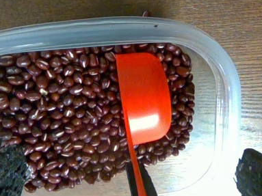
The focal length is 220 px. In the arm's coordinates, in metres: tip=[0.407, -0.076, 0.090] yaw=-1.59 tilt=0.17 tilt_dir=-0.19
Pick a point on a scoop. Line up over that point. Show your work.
Scoop: pixel (144, 98)
Spot straight below the gripper: (133, 123)
Offset right in the picture ≈ 0.007 m
Offset up in the picture ≈ 0.013 m
Picture right, in the arm's axes = (cos(yaw), sin(yaw)) = (cos(-1.59), sin(-1.59)) = (-0.019, -1.000)
Picture up, in the arm's axes = (-sin(yaw), cos(yaw)) = (1.000, -0.019)
Move = offset right · picture right + offset up · picture up = 0.007 · (-0.019, -1.000) + 0.013 · (1.000, -0.019) = (0.013, -0.007) m
Goal = tip + move = (0.407, -0.076) + (0.013, -0.007) = (0.420, -0.083) m
Length of the move = √(0.013² + (-0.007)²) = 0.015 m
Lined up before moving (within 0.02 m)? 0.015 < 0.02, so yes
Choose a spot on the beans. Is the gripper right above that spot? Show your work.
Beans: pixel (55, 111)
Spot straight below the gripper: (133, 123)
Offset right in the picture ≈ -0.047 m
Offset up in the picture ≈ 0.002 m
Picture right, in the arm's axes = (cos(yaw), sin(yaw)) = (cos(-1.59), sin(-1.59)) = (-0.019, -1.000)
Picture up, in the arm's axes = (-sin(yaw), cos(yaw)) = (1.000, -0.019)
Move = offset right · picture right + offset up · picture up = -0.047 · (-0.019, -1.000) + 0.002 · (1.000, -0.019) = (0.003, 0.047) m
Goal = tip + move = (0.407, -0.076) + (0.003, 0.047) = (0.410, -0.029) m
Length of the move = √(0.003² + 0.047²) = 0.047 m
Lined up (within 0.02 m)? 0.047 ≥ 0.02, so no
